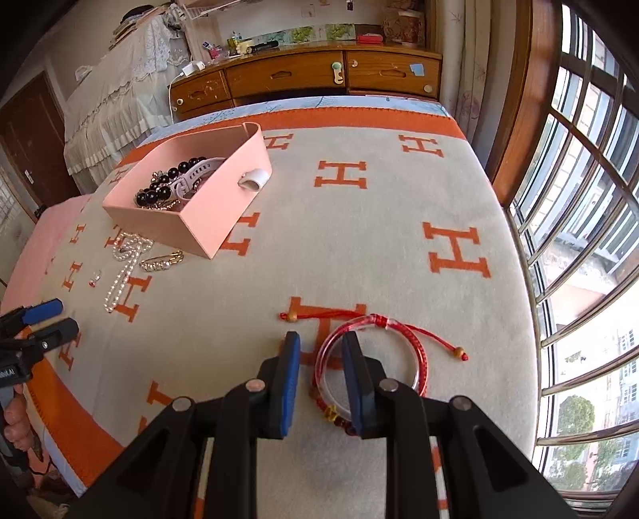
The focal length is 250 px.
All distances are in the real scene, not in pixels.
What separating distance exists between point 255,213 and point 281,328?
105 millimetres

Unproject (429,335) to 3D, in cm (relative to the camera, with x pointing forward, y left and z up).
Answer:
(12.4, -6.1, -3.4)

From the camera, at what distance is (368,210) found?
18.0 cm

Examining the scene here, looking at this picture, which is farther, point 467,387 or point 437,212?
point 437,212

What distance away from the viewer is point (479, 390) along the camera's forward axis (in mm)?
103

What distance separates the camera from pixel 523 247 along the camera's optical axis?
53.3cm

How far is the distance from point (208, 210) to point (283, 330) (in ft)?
0.33

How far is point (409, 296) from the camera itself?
0.14m

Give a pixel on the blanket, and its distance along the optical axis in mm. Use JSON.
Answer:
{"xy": [399, 248], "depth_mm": 159}

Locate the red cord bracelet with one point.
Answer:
[372, 355]

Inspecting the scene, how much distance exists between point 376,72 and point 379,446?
962 mm

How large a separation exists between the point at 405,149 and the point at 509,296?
0.599 ft

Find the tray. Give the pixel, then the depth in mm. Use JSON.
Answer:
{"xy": [200, 212], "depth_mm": 149}

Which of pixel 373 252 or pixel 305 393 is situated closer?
pixel 305 393

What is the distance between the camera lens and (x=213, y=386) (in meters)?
0.12

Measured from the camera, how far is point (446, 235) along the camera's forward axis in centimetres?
16.0

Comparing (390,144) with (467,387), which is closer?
(467,387)

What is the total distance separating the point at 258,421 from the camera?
0.208 feet

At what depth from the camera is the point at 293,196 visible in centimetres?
20.0

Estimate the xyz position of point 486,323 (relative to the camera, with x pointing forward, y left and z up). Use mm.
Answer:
(122, -101, -30)
